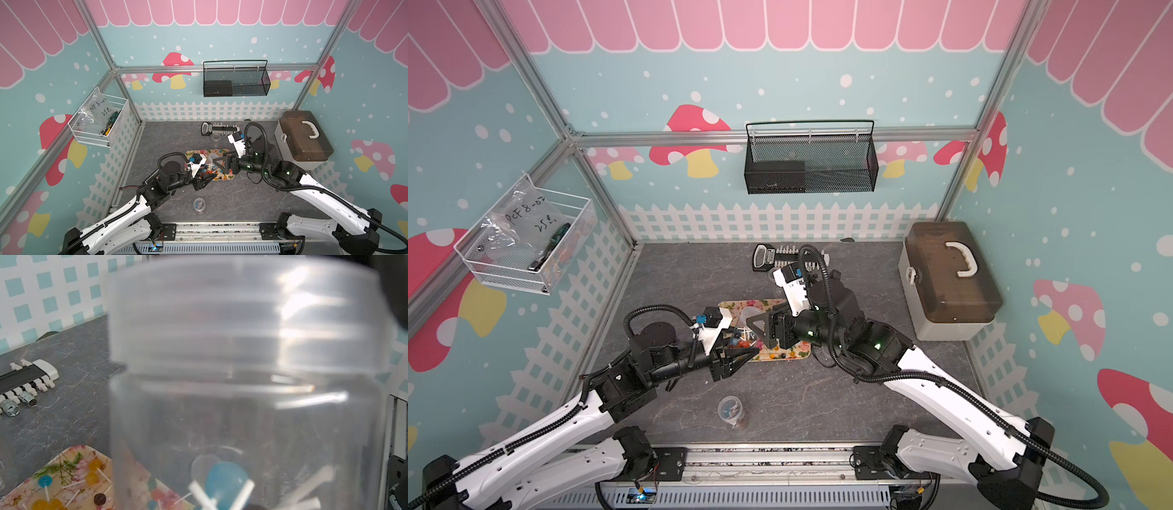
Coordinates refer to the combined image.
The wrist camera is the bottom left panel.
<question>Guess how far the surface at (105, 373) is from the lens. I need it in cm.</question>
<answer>It's about 57.9 centimetres away.</answer>
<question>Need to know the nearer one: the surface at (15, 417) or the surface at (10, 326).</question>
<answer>I'd say the surface at (15, 417).</answer>
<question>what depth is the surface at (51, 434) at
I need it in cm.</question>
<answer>Close to 45.1 centimetres.</answer>
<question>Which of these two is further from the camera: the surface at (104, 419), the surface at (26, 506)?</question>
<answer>the surface at (104, 419)</answer>
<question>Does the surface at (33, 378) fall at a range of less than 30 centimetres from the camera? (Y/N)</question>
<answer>N</answer>
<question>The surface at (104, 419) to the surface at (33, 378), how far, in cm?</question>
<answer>approx 14.4 centimetres</answer>
